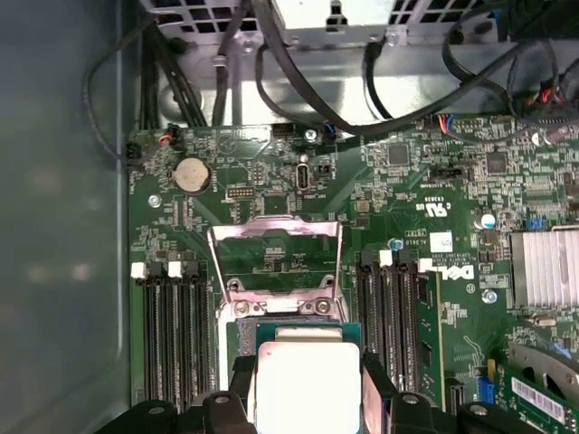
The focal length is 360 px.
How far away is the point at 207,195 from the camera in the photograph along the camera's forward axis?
0.703ft

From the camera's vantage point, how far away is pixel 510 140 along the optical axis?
21.2 centimetres

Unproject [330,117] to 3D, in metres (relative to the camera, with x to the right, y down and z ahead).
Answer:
(0.022, -0.052, 0.183)

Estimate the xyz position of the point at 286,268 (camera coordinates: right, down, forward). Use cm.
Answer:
(-0.1, 2.8, 21.1)

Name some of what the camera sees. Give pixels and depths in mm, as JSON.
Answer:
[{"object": "green motherboard", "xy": [272, 172], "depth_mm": 214}]

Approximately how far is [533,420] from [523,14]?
0.599ft

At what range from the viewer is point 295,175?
213 millimetres

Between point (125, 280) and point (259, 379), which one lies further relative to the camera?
point (125, 280)

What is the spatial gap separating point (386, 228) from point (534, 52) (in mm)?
147

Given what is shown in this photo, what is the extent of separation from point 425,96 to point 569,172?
0.313ft

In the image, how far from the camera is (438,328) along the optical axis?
17.6 cm

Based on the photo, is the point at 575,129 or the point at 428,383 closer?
the point at 428,383

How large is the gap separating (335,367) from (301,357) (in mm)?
14

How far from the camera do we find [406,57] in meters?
0.231

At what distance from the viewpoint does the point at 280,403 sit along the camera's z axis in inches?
5.66

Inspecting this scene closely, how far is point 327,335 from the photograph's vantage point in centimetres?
15.1

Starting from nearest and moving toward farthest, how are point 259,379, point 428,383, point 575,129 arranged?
point 259,379 → point 428,383 → point 575,129

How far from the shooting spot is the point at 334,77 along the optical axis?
23.1 centimetres
